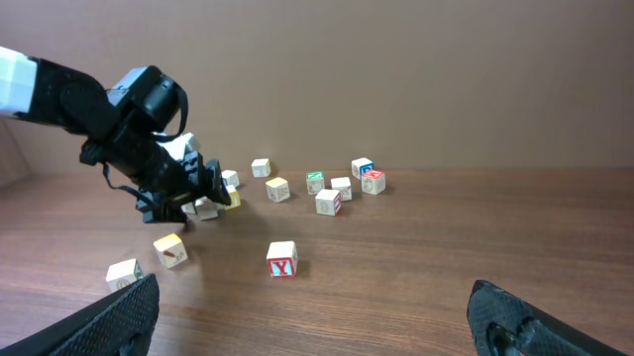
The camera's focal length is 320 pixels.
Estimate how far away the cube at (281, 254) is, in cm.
37.6
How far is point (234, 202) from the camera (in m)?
0.562
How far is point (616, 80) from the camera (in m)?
0.474
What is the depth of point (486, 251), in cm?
38.1
